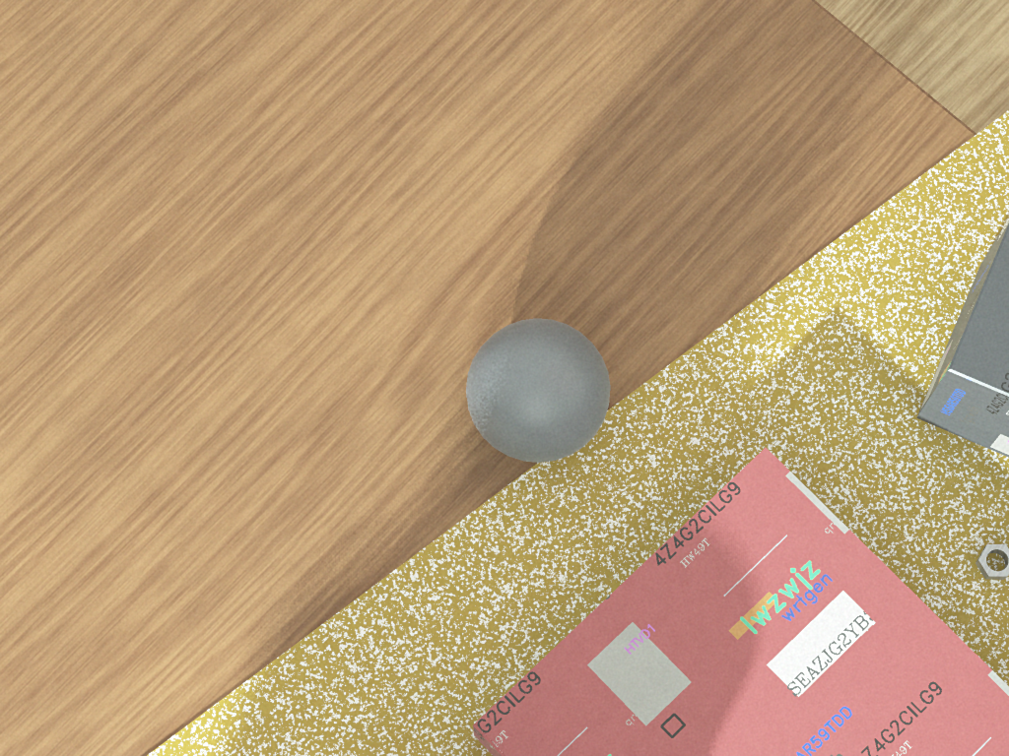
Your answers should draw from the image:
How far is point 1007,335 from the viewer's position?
2.816ft

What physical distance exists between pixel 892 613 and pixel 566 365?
0.156 meters

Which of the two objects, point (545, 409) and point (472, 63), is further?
point (472, 63)

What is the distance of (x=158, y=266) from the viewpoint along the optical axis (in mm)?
942

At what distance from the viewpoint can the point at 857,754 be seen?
0.853m

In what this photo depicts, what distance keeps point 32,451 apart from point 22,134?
5.45 inches

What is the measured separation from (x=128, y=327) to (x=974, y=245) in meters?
0.350

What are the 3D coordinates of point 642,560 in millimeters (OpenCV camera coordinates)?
(55, 73, 905)

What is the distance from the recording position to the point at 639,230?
0.946 metres

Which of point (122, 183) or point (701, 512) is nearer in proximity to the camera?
point (701, 512)

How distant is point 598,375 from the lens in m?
0.880

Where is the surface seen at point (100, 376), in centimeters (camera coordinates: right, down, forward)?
(-16.5, -0.1, 92.8)

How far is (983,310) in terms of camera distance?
861 mm

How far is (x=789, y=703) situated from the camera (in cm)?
85.8

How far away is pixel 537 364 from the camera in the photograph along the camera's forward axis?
2.850ft

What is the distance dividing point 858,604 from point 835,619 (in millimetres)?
11
